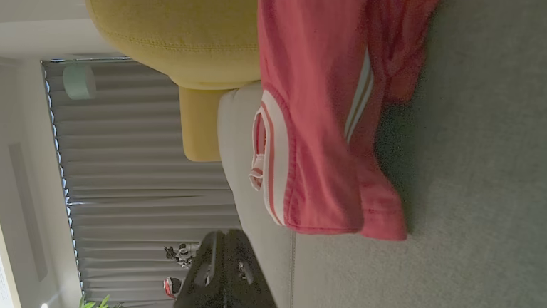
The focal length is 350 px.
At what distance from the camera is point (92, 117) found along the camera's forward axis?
11.863ft

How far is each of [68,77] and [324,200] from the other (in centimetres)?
348.7

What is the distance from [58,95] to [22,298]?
2169mm

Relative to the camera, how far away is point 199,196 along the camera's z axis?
3.941m

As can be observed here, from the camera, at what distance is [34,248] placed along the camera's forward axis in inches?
135.30

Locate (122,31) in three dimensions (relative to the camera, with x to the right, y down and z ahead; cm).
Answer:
(-22.0, -17.9, 52.0)

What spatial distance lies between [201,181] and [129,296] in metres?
1.750

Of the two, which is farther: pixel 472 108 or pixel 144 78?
pixel 144 78

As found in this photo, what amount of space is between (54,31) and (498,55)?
2348 mm

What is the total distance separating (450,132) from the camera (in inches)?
6.99

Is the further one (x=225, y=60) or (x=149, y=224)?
(x=149, y=224)

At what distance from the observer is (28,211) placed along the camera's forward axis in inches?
134.68

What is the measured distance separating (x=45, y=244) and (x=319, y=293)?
4.388 m

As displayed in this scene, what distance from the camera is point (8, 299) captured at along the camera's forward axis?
284.5 cm

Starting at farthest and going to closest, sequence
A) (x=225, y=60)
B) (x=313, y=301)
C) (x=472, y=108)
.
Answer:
(x=225, y=60) > (x=313, y=301) > (x=472, y=108)

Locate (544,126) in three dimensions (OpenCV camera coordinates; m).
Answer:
(0.094, -0.009, 0.137)

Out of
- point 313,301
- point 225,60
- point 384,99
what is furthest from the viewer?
point 225,60

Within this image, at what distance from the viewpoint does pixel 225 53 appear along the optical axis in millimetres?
557

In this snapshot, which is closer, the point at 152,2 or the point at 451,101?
the point at 451,101

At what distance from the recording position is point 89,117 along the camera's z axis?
11.844 ft

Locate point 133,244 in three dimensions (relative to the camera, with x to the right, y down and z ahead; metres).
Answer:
(-1.655, 1.061, 3.893)

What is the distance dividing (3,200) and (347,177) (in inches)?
151.89

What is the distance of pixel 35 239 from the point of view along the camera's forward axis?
11.428 ft
